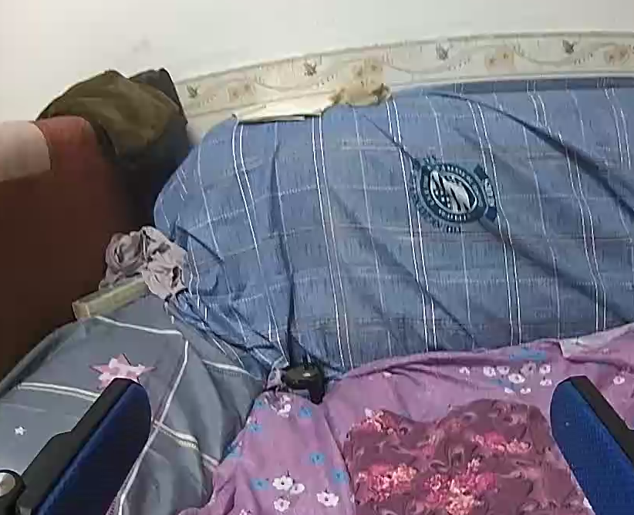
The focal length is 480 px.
<question>From this vantage point, how far off is the surface at column 291, row 396? Answer in a sentence.</question>
<answer>Its depth is about 0.738 m.</answer>
<question>i need the depth for the surface at column 180, row 153
Tell me briefly.</question>
<answer>Estimated at 1.018 m.</answer>
<question>closer one? the surface at column 175, row 494 / the surface at column 541, row 396
Answer in a sentence.</question>
<answer>The nearer one is the surface at column 175, row 494.</answer>
<question>Tell me whether the surface at column 28, row 367 is closer to the camera than the surface at column 554, row 6. Write 1 for yes and 0 for no.</question>
<answer>1</answer>
<question>How far back from the lens is the surface at column 618, row 116? Tell me briefly.</question>
<answer>Looks like 0.714 m.</answer>
<question>Measure the surface at column 180, row 153 to the surface at column 618, row 116, straight line. Tell me briefly.</question>
<answer>About 0.903 m, straight-line.</answer>
